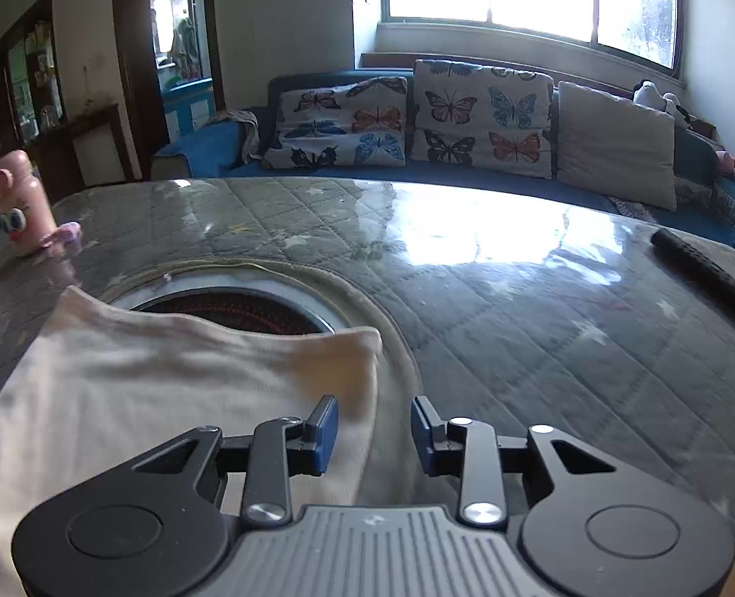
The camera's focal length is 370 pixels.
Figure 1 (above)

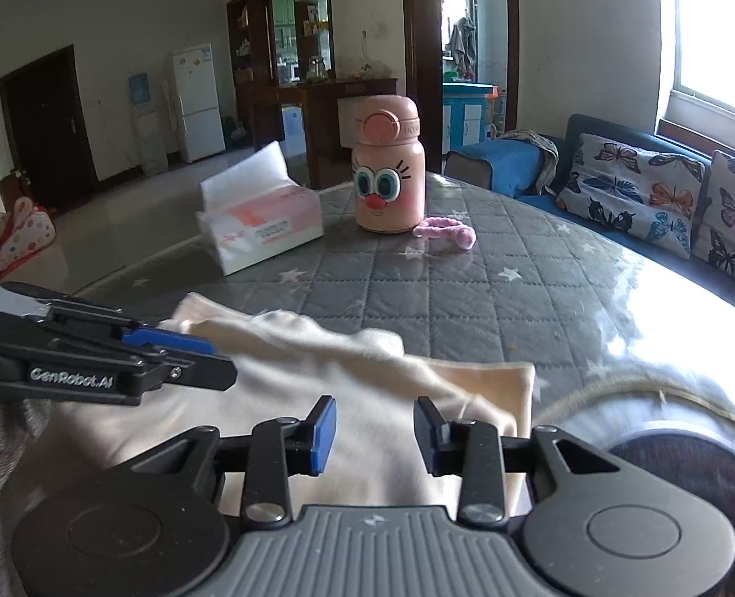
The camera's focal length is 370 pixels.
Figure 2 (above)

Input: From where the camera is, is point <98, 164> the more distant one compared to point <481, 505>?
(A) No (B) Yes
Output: (B) Yes
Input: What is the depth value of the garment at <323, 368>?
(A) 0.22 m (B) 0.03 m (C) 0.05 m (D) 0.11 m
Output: (A) 0.22 m
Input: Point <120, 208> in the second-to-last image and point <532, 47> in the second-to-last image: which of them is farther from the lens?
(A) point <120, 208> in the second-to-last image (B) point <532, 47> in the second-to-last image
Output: (B) point <532, 47> in the second-to-last image
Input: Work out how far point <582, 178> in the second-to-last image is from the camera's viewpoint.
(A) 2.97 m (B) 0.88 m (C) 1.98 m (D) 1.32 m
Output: (D) 1.32 m
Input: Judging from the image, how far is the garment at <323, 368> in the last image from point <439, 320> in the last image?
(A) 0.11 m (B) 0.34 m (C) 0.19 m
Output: (A) 0.11 m
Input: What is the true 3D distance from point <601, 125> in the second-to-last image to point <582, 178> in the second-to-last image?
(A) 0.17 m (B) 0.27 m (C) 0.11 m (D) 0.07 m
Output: (B) 0.27 m
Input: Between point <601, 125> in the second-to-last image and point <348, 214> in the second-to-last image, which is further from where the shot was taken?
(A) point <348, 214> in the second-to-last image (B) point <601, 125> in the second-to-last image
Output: (B) point <601, 125> in the second-to-last image
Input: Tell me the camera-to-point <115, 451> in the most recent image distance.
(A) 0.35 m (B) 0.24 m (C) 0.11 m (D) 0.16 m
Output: (D) 0.16 m
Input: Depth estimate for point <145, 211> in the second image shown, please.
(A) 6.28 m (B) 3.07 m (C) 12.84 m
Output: (B) 3.07 m
